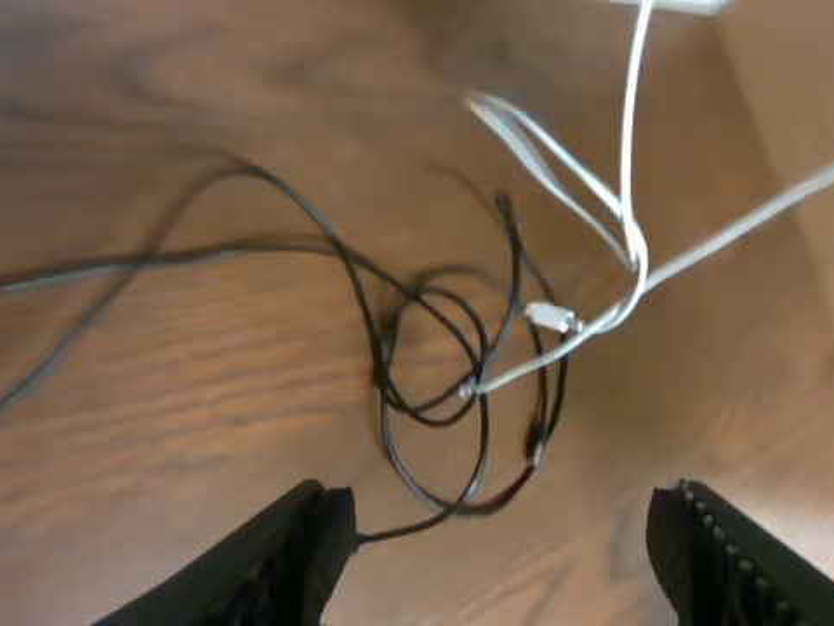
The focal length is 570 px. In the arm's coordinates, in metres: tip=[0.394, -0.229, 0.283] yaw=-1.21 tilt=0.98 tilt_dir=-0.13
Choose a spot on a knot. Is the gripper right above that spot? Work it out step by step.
Knot: pixel (480, 367)
Where the gripper would land: (204, 519)
Offset right in the picture ≈ 0.182 m
Offset up in the picture ≈ 0.119 m
Picture right, in the arm's axes = (cos(yaw), sin(yaw)) = (cos(-1.21), sin(-1.21)) = (0.353, -0.936)
Picture up, in the arm's axes = (-sin(yaw), cos(yaw)) = (0.936, 0.353)
Move = offset right × picture right + offset up × picture up = 0.182 × (0.353, -0.936) + 0.119 × (0.936, 0.353) = (0.176, -0.128) m
Target = tip + move = (0.394, -0.229) + (0.176, -0.128) = (0.570, -0.357) m
Length of the move = √(0.176² + (-0.128)²) = 0.218 m
Lined up (within 0.02 m)? 0.218 ≥ 0.02, so no
